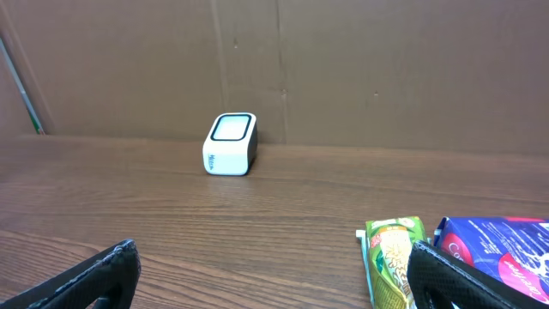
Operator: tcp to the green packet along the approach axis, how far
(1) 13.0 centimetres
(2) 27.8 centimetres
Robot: 1
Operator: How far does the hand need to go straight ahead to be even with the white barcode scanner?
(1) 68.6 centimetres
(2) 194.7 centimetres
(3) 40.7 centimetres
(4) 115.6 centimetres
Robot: 3
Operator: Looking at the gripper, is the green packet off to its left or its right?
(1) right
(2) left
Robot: 1
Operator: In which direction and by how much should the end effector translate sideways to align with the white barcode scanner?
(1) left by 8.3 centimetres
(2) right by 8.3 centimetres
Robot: 1
